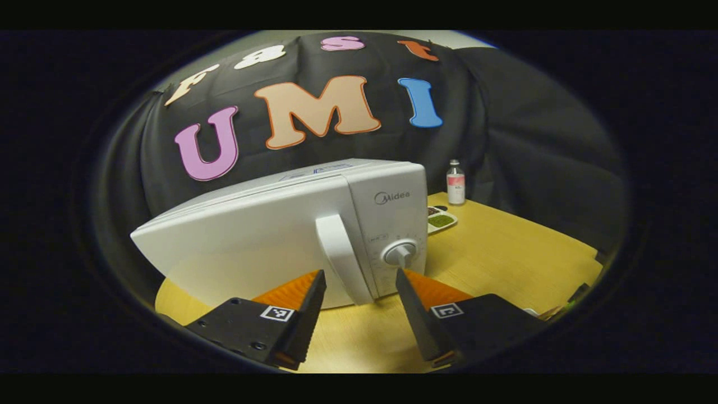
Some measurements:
(1) Along the viewing direction, how far away is the spot at x=502, y=224?
[A] 60.5 cm
[B] 196.4 cm
[C] 109.0 cm
[D] 33.6 cm
Solution: D
(2) Along the viewing direction, how far away is the spot at x=492, y=195?
[A] 12.1 cm
[B] 56.6 cm
[C] 26.1 cm
[D] 5.6 cm
Solution: B
(3) Along the viewing direction, how far away is the spot at x=330, y=109?
[A] 23.1 cm
[B] 45.2 cm
Solution: B
(4) Along the viewing direction, how far away is the spot at x=387, y=227?
[A] 16.7 cm
[B] 9.3 cm
Solution: A
